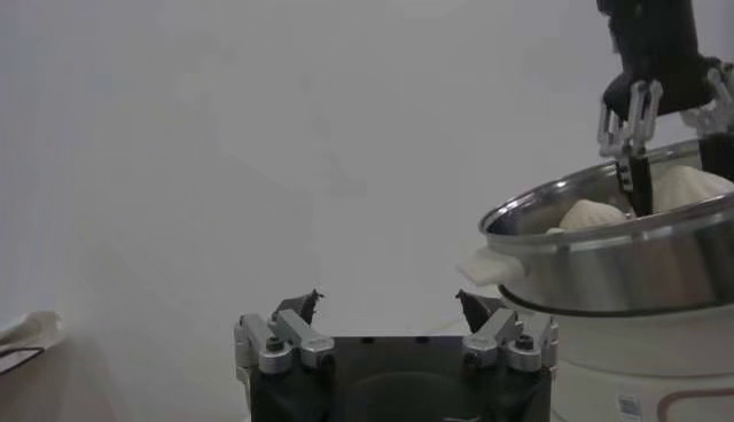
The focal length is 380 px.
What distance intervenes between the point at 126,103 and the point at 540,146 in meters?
0.70

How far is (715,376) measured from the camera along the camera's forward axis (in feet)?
0.87

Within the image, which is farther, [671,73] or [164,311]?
[164,311]

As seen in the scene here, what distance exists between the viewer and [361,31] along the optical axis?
62.5 cm

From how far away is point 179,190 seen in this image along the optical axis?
1.984ft

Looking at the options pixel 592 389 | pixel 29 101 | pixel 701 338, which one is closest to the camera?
pixel 701 338

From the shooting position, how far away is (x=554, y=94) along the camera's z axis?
0.68 metres

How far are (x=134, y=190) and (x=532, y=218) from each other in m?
0.59

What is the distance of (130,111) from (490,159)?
601mm

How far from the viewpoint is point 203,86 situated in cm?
59.6

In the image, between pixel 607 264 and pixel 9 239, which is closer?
pixel 607 264

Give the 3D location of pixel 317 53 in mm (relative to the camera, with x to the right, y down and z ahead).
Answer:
(-85, -261, 616)

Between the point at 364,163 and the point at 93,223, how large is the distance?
0.44 m

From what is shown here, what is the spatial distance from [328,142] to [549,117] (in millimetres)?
405

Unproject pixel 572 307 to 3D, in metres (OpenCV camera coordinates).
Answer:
(0.167, 0.078, 0.307)

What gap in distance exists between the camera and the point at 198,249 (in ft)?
2.02

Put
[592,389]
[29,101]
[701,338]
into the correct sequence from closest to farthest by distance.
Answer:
[701,338], [592,389], [29,101]

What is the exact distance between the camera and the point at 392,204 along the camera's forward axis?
2.152 feet

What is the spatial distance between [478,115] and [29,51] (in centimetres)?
71.3

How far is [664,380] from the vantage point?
10.92 inches

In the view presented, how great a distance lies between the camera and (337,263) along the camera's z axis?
2.137 feet

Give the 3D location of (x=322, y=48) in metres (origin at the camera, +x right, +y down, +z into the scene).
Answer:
(-0.076, -0.268, 0.617)

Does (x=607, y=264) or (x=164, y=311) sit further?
(x=164, y=311)
